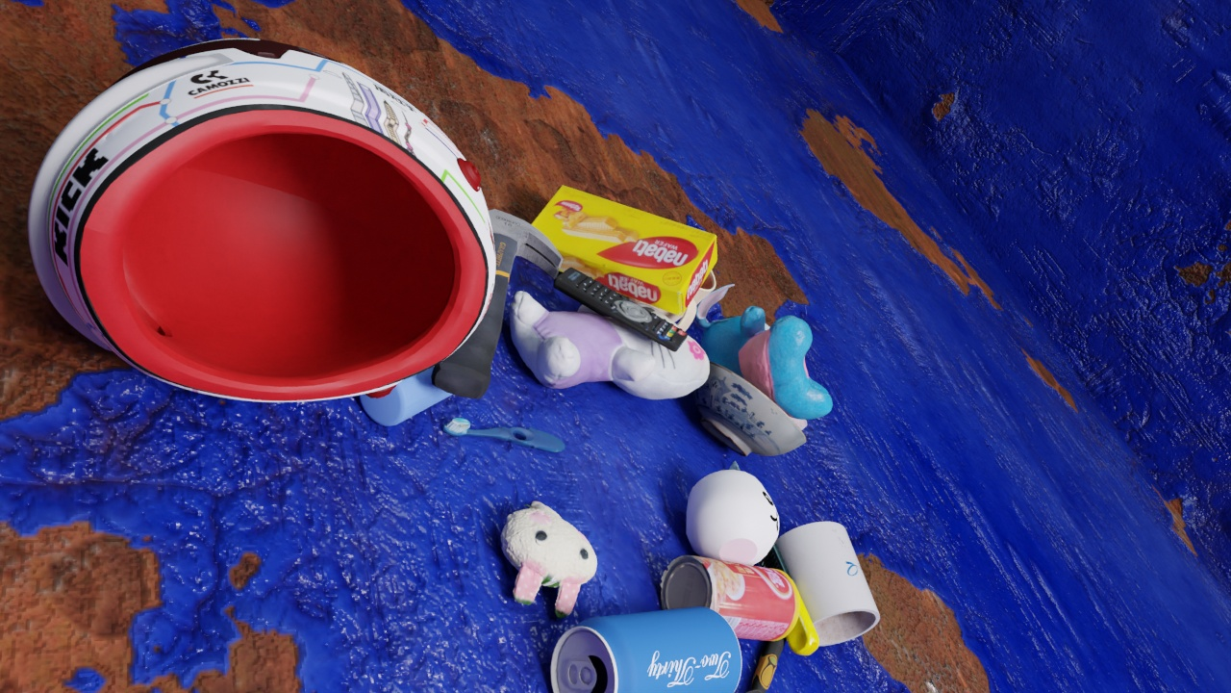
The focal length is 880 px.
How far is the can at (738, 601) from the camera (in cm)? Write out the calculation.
Edge pixels: (660, 586), (796, 610)
Real span across the line of sight ≈ 12.6 cm
Span in pixels = √((796 - 660)² + (610 - 586)²) = 138 px
Distance = focal length × real span / span in pixels = 880 × 12.6 / 138 = 80.3 cm
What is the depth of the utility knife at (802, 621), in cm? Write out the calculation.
Edge pixels: (735, 462), (805, 655)
Real span across the line of sight ≈ 21.2 cm
Span in pixels = √((805 - 735)² + (655 - 462)²) = 205 px
Distance = focal length × real span / span in pixels = 880 × 21.2 / 205 = 91.0 cm
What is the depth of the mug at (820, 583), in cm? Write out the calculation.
Edge pixels: (804, 524), (853, 639)
Real span across the line of sight ≈ 13.0 cm
Span in pixels = √((853 - 804)² + (639 - 524)²) = 125 px
Distance = focal length × real span / span in pixels = 880 × 13.0 / 125 = 91.5 cm
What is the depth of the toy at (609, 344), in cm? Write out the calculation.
Edge pixels: (509, 325), (707, 380)
Real span across the line of sight ≈ 21.1 cm
Span in pixels = √((707 - 509)² + (380 - 325)²) = 205 px
Distance = focal length × real span / span in pixels = 880 × 21.1 / 205 = 90.6 cm
